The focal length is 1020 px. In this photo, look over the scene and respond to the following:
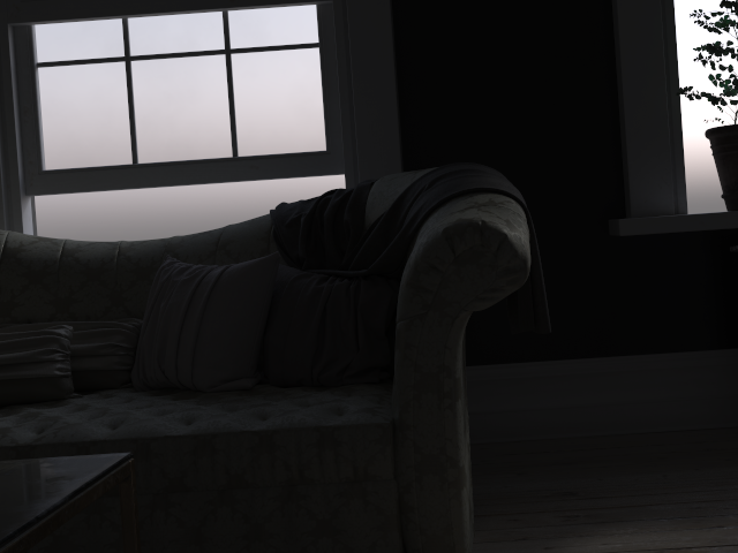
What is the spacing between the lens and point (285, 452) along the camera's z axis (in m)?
2.76

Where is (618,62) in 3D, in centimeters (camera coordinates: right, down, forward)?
(104, -89, 417)

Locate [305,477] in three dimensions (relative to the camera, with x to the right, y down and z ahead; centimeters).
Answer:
(-17, 53, 276)

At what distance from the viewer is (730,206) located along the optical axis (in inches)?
159

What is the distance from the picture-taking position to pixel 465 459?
9.15ft

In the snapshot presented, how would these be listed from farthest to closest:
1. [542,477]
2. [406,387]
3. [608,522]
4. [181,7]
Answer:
[181,7] > [542,477] > [608,522] > [406,387]

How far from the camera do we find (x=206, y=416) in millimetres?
2907

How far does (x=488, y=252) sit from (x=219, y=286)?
1084 millimetres

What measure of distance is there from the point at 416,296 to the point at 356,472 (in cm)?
49

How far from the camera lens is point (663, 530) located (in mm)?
2951

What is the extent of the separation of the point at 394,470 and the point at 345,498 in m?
0.15

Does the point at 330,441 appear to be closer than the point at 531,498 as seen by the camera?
Yes

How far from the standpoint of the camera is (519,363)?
14.2ft

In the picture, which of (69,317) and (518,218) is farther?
(69,317)

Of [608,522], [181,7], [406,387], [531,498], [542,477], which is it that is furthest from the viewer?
[181,7]

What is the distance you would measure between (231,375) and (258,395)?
0.20 meters

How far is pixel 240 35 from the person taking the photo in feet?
14.3

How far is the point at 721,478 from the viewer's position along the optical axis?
3.45 meters

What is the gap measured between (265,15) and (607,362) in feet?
6.79

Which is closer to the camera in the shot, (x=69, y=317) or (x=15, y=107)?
(x=69, y=317)

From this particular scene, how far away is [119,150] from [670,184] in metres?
2.32

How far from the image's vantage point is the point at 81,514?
2.83 m

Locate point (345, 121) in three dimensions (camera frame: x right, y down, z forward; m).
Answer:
(-0.10, -0.65, 4.26)
